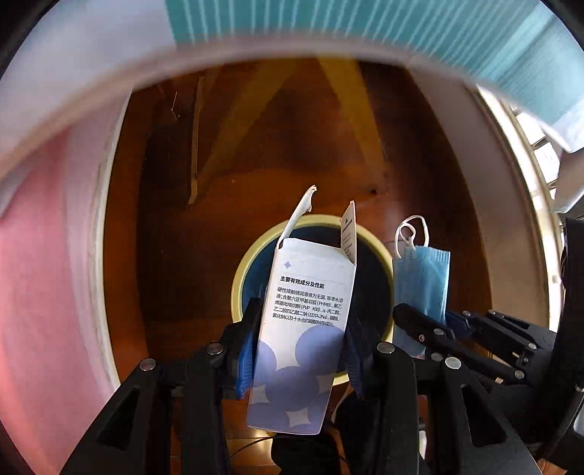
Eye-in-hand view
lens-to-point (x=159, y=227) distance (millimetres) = 550
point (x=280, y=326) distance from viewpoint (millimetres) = 87
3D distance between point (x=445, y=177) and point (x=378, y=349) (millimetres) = 796
